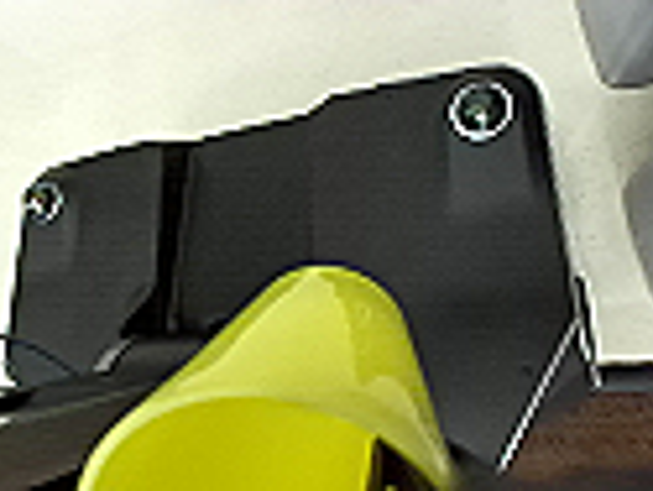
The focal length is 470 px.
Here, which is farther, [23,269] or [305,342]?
[23,269]

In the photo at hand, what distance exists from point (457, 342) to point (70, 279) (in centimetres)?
46.7

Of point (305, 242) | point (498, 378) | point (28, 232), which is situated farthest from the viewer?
point (28, 232)

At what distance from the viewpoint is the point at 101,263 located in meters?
0.576

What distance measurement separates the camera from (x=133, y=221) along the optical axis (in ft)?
1.871

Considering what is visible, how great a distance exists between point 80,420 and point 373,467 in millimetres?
193

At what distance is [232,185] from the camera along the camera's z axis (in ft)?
1.880

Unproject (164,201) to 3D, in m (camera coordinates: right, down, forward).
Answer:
(-0.190, -0.053, 0.567)

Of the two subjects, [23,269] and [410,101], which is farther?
[23,269]

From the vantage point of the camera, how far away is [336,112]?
1.593 feet

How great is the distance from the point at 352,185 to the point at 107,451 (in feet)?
1.281

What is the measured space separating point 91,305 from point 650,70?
748 mm

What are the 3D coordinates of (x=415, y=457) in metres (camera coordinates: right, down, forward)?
(0.016, 0.038, 0.083)

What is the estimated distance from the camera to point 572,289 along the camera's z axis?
1.236 feet

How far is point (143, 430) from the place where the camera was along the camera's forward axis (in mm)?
98

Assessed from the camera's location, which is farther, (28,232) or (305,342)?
(28,232)

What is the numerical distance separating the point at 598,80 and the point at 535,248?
0.228 meters

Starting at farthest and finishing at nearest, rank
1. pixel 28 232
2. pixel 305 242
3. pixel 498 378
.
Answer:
pixel 28 232, pixel 305 242, pixel 498 378

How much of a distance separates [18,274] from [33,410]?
1.480 feet

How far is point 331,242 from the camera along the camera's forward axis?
460 millimetres

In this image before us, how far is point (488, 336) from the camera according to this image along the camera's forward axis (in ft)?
1.287

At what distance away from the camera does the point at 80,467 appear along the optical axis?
22.7 cm

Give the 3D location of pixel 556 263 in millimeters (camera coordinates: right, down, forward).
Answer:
(192, 15, 385)
